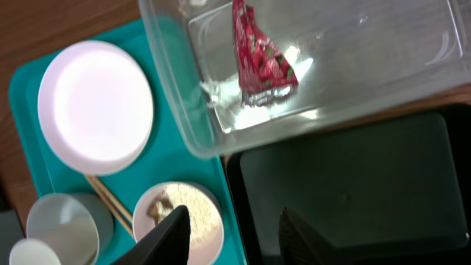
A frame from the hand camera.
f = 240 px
Which way the chopstick at pixel 121,213 moves to reach the black tray at pixel 455,113, left or right in the image: right.
In this shot, the vertical image direction of the chopstick at pixel 121,213 with respect to the black tray at pixel 455,113 is down.
